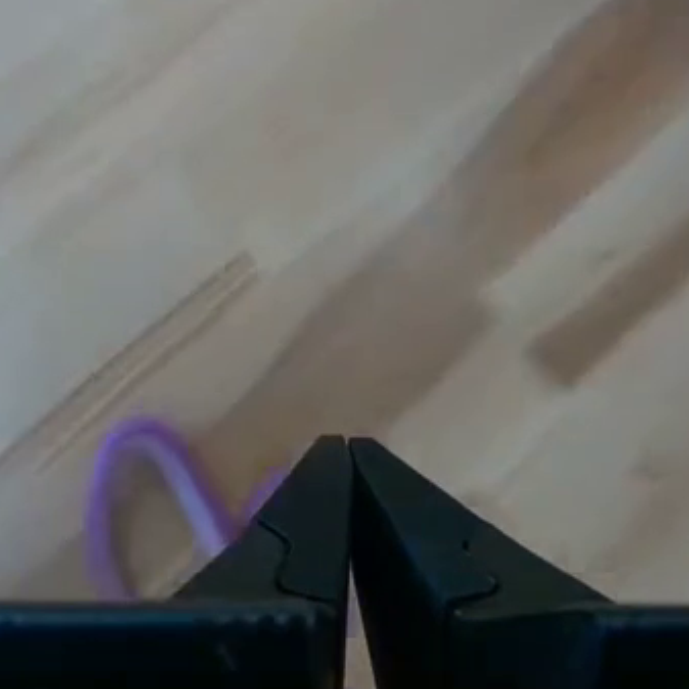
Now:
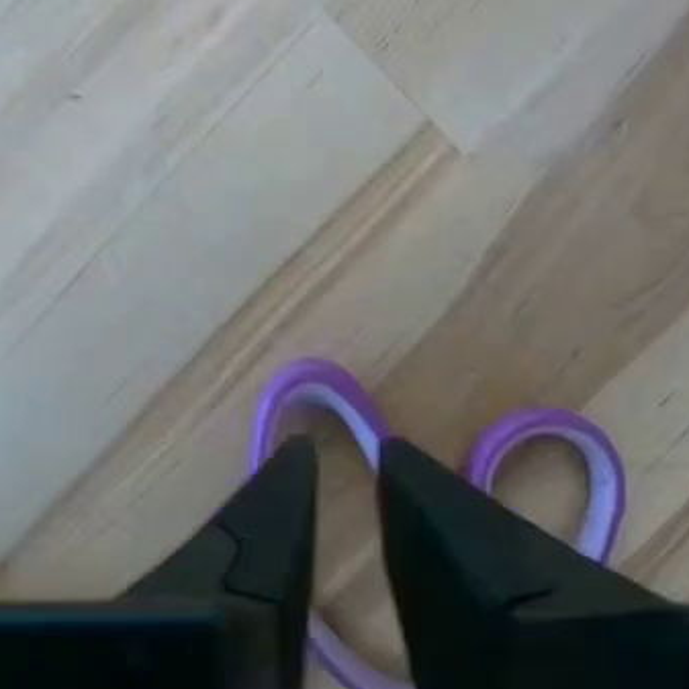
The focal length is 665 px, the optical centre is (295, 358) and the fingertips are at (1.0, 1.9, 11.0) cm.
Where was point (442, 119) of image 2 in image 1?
[259, 244]
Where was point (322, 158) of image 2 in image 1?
[167, 266]
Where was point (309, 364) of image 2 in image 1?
[143, 420]
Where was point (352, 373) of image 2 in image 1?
[176, 430]
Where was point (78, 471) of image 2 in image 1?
out of view
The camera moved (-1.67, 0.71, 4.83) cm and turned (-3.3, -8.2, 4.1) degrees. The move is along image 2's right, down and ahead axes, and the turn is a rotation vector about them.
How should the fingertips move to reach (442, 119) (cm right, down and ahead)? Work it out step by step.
In image 1: (259, 244)
Lens distortion: small
With the camera's turn undone = (259, 244) rotated by (3.3, 8.2, -4.1) degrees = (345, 203)
Disparity in x = 345 − 442 = -97 px
Pixels from centre = 345 − 295 = 50 px
Depth = (focal length × move right − pixels from centre × move ahead) / disparity = (665 × (-1.67) − 50 × 4.83) / (-97) = (-1110.55 − 241.5) / (-97) = -1352.05 / (-97) = 13.9 cm
Right of the camera = (x − centre x) × depth / focal length = (442 − 295) × 13.9 / 665 = 3.1 cm
Down from the camera = (y − centre y) × depth / focal length = (119 − 358) × 13.9 / 665 = -5.0 cm
From the fingertips = (right, down, depth) − fingertips = (3.1, -5.0, 13.9) − (1.0, 1.9, 11.0) = (2.1, -6.9, 2.9) cm
Between the fingers? no
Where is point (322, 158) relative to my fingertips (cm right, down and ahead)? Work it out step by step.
In image 1: (167, 266)
Lens distortion: small
With the camera's turn undone = (167, 266) rotated by (3.3, 8.2, -4.1) degrees = (255, 235)
Disparity in y = 235 − 158 = 77 px
Pixels from centre = 235 − 358 = -123 px
Depth = (focal length × move down − pixels from centre × move ahead) / disparity = (665 × 0.71 − (-123) × 4.83) / 77 = (472.15 − (-594.09)) / 77 = 1066.24 / 77 = 13.8 cm
Right of the camera = (x − centre x) × depth / focal length = (322 − 295) × 13.8 / 665 = 0.6 cm
Down from the camera = (y − centre y) × depth / focal length = (158 − 358) × 13.8 / 665 = -4.2 cm
From the fingertips = (right, down, depth) − fingertips = (0.6, -4.2, 13.8) − (1.0, 1.9, 11.0) = (-0.4, -6.1, 2.8) cm
Between the fingers? no
